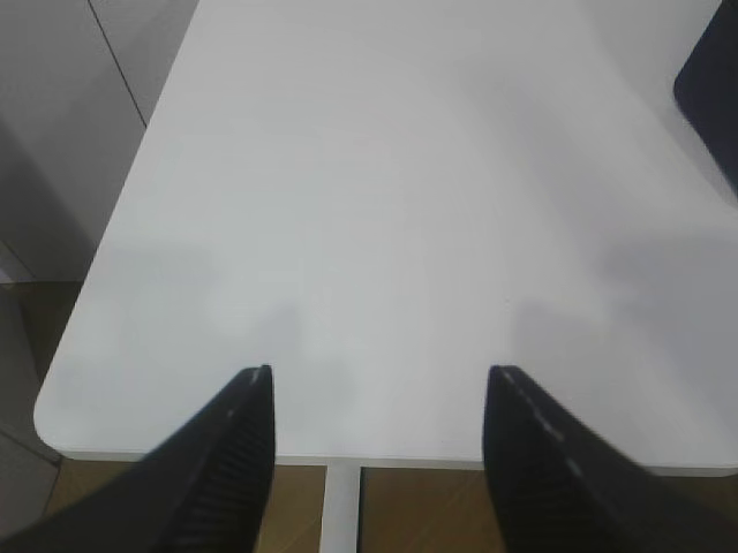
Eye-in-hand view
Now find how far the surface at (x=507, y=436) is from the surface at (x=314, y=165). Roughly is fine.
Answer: Approx. 29 cm.
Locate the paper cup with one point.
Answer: No paper cup in view.
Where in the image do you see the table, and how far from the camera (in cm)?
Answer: (x=382, y=209), 34 cm
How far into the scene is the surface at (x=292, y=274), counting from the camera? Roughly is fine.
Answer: Approx. 31 cm.
